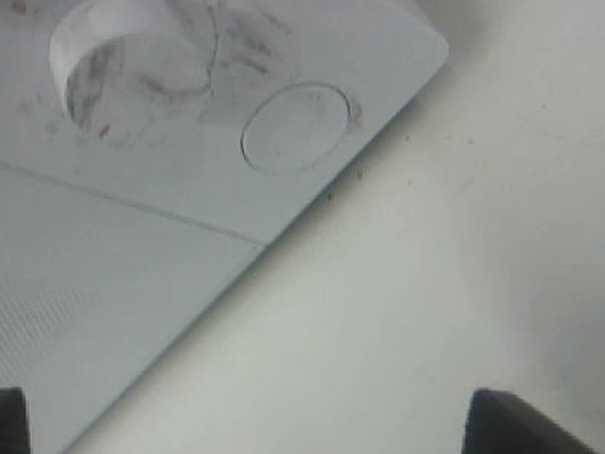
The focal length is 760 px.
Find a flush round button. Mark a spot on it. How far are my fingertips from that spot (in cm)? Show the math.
Where the fingertips would meet: at (244, 446), depth ≈ 12.0 cm
Flush round button: at (299, 125), depth ≈ 23.1 cm
Ahead = object depth − fingertip depth = 23.1 − 12.0 = 11.1 cm
Right of the fingertips ≈ 1.7 cm
Down from the fingertips ≈ -6.9 cm
Total distance = √(ahead² + right² + down²) = √(11.1² + 1.7² + (-6.9)²) = 13.2 cm
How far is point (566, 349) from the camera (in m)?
0.204
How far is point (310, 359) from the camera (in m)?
0.269
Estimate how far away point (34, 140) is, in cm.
20.3
